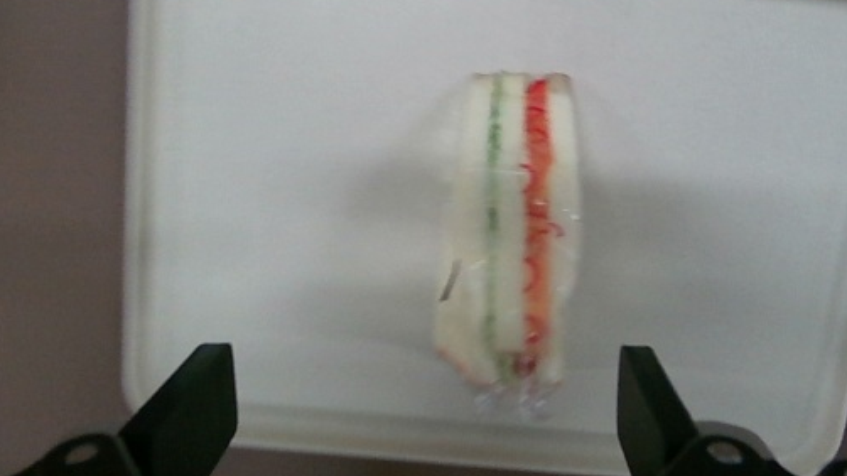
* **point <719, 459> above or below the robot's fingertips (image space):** Below
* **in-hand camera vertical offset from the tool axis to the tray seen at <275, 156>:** 2.0cm up
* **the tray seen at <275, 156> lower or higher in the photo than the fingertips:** Higher
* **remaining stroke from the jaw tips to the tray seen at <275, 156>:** 16.6cm
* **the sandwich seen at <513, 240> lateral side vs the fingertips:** Right
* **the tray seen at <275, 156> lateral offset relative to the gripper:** 8.8cm to the left
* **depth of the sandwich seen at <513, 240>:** 26.3cm
